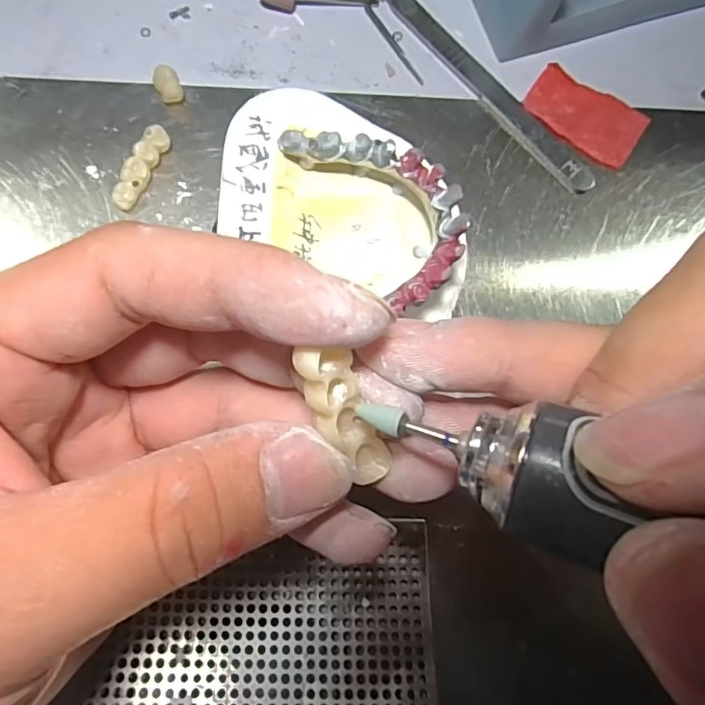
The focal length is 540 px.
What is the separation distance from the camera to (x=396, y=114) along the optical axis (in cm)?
20.1

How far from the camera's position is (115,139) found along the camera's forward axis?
0.186 meters

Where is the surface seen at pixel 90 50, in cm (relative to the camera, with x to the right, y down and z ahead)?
(-9.9, -11.3, 19.1)

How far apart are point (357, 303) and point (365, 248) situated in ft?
0.226

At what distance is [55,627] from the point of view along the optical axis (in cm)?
7.6

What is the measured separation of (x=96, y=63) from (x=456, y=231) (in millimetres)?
154

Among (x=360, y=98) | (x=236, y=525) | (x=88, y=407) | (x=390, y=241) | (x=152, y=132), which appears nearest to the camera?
(x=236, y=525)

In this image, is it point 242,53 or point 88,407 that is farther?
point 242,53

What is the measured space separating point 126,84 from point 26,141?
0.042 m

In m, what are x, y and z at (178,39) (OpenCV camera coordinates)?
(-0.067, -0.119, 0.196)

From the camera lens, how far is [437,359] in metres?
0.096

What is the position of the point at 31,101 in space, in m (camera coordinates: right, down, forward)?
(-0.118, -0.092, 0.184)

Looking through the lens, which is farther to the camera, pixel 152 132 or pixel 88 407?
pixel 152 132

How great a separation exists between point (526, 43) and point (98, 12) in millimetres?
161

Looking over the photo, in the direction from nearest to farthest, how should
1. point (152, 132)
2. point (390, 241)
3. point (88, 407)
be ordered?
1. point (88, 407)
2. point (390, 241)
3. point (152, 132)

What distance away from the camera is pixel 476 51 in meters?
0.209

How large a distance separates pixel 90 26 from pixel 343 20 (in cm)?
9.6

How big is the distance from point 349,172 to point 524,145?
0.301 feet

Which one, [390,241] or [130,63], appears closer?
[390,241]

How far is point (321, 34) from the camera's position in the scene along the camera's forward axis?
0.665 ft

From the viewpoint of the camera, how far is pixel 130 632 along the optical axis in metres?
0.161

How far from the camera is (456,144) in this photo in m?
0.202

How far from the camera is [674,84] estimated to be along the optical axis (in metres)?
0.219
